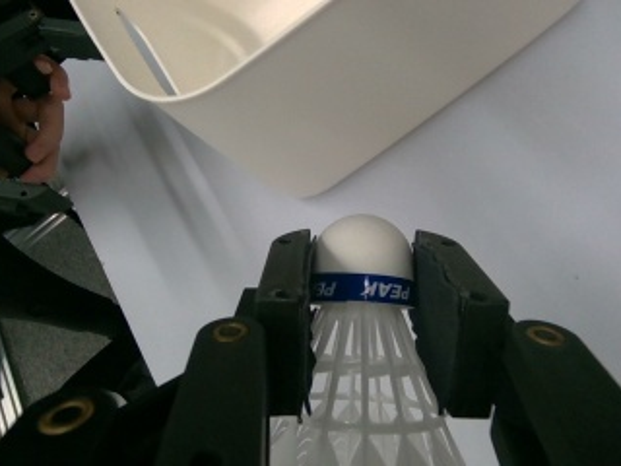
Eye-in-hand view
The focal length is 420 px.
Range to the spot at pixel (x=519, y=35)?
About 9.5 in

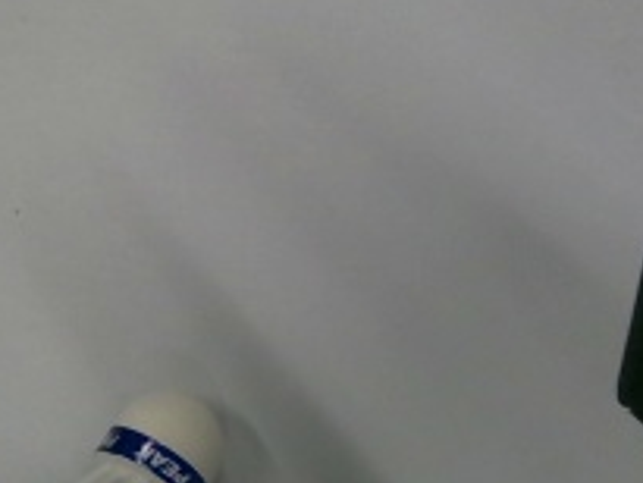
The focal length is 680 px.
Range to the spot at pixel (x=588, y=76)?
About 8.1 in

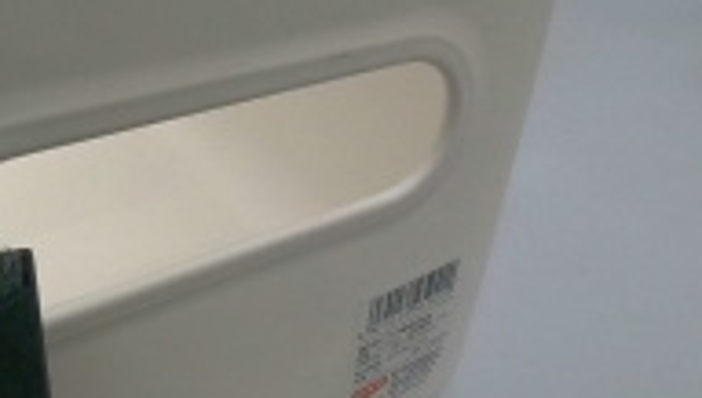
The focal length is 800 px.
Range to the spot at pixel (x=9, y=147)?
About 3.9 in

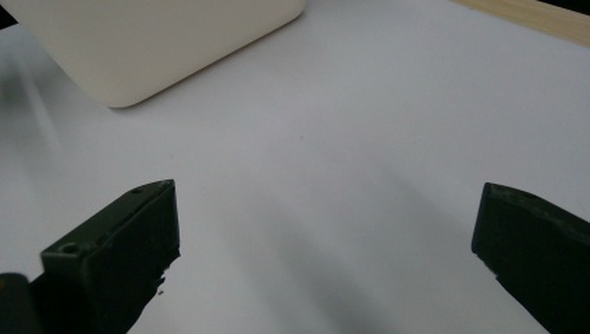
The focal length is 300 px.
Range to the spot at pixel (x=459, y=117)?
About 8.8 in

